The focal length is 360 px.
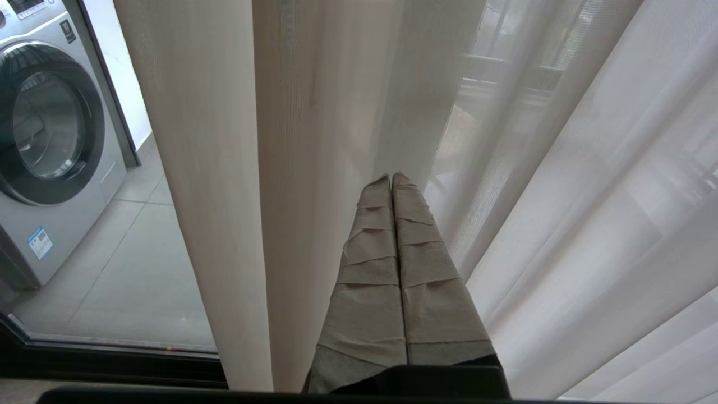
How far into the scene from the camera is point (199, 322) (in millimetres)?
1172

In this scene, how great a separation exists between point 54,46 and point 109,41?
31.9 cm

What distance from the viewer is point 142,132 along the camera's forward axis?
1.629 meters

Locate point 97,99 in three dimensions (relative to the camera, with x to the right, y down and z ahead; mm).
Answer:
(-903, -370, 1247)

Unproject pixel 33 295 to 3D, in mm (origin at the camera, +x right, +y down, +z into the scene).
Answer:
(-1038, 283, 1157)

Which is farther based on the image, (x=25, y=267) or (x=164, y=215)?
(x=164, y=215)

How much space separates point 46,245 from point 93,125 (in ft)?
1.392

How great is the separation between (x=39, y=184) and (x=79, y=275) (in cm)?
35.1

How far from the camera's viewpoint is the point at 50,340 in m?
1.030

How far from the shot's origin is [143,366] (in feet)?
3.329

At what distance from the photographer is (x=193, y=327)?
116.1cm

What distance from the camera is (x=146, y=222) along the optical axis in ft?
4.646

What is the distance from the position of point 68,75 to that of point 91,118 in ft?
0.536

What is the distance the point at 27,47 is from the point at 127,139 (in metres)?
0.563

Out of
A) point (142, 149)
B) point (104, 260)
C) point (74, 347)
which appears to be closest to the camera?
point (74, 347)

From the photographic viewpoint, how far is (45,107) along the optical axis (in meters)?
1.070

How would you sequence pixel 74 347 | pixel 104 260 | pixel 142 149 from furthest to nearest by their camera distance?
pixel 142 149
pixel 104 260
pixel 74 347

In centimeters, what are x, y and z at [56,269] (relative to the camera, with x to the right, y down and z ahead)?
(-99.7, 20.5, 119.2)

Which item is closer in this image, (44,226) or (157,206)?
(44,226)

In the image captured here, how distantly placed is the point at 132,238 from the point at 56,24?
72.0 centimetres

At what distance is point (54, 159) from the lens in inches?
43.88

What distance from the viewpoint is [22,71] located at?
3.159 feet
